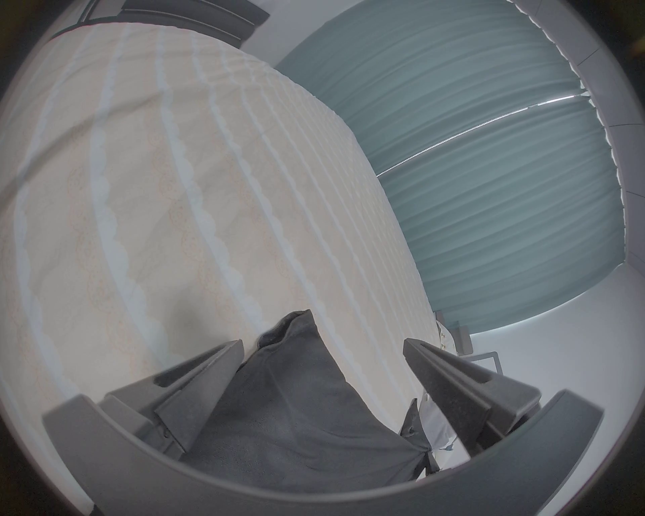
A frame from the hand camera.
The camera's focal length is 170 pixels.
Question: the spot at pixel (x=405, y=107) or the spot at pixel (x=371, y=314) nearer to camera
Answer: The spot at pixel (x=371, y=314)

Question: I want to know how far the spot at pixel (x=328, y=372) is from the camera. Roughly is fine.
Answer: Approx. 7 inches

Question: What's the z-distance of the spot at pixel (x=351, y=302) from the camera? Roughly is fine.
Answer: Approx. 11 inches

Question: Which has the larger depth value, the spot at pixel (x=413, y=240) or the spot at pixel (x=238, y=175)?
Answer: The spot at pixel (x=413, y=240)

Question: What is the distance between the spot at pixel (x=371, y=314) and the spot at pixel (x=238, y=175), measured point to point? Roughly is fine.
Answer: Approx. 13 inches

